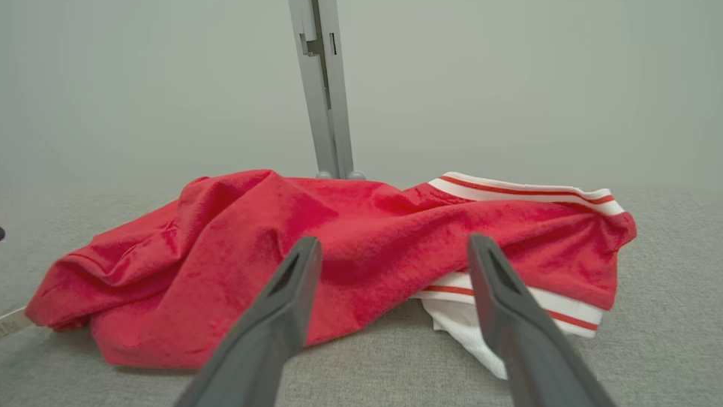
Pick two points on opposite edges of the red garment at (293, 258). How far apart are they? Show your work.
True span: about 34.4 cm
Endpoints: (33, 296), (625, 211)
Apparent span = sqrt((625 - 33)^2 + (296 - 211)^2) = 598 px
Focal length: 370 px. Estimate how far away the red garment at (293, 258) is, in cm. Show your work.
Distance from the camera = focal length * true span / apparent span = 370 * 34.4 / 598 = 21.3 cm
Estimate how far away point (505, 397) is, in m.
0.199
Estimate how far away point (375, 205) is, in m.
0.297
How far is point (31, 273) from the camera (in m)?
0.313
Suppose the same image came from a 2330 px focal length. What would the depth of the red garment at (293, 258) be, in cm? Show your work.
Distance from the camera = focal length * true span / apparent span = 2330 * 34.4 / 598 = 134.0 cm
